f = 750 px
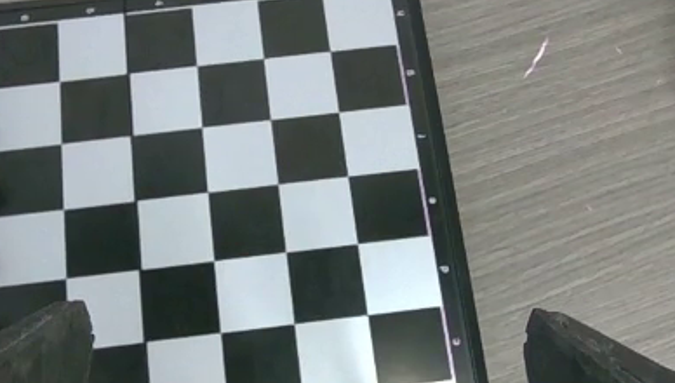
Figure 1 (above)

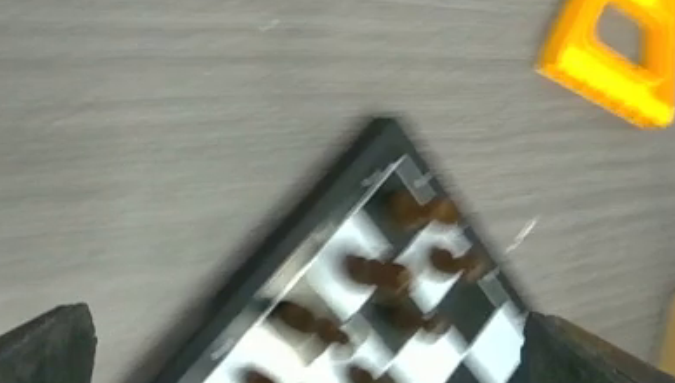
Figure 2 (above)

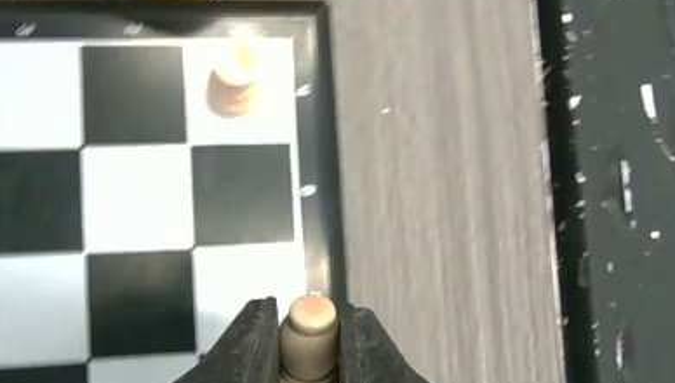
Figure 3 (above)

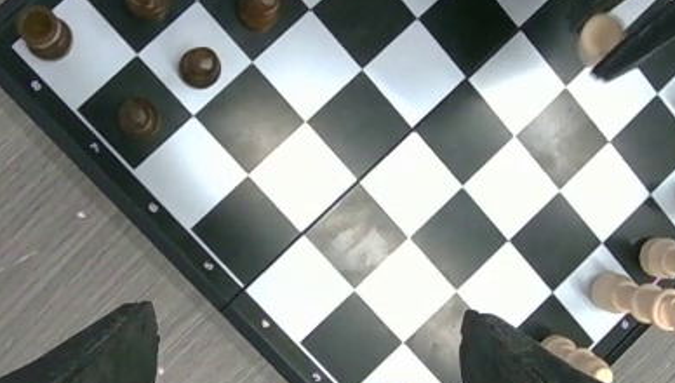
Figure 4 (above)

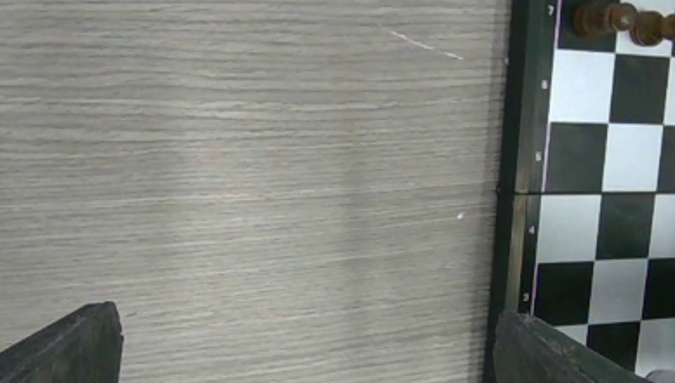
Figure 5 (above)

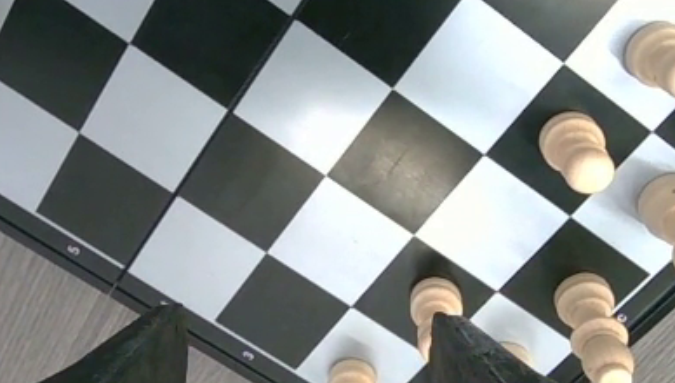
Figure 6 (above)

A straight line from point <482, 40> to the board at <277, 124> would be 2.3 inches long.
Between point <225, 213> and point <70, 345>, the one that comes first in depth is point <225, 213>.
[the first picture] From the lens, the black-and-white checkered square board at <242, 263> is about 12.9 inches away.
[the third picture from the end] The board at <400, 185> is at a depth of 12.4 inches.
